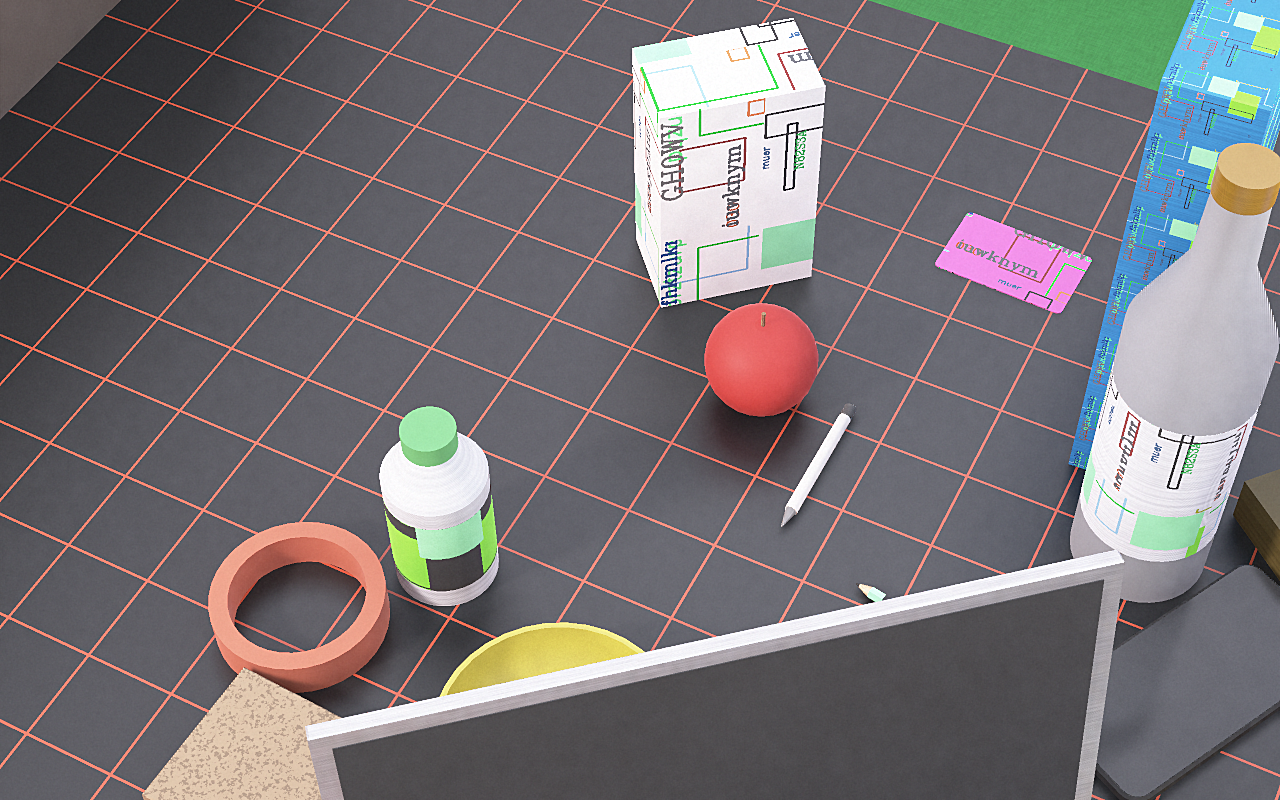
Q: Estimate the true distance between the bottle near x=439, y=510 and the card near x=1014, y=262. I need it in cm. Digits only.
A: 43.5
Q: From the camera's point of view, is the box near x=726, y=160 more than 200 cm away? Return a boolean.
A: false
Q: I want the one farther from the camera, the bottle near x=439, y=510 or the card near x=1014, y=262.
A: card
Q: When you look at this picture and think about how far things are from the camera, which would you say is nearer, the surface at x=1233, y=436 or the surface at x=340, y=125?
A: surface at x=1233, y=436
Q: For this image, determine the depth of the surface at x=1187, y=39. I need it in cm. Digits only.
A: 100.8
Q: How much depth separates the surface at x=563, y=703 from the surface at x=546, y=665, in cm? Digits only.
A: 24.5
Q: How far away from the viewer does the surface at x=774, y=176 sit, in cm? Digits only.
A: 124.0
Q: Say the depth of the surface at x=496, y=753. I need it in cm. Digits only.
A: 88.8
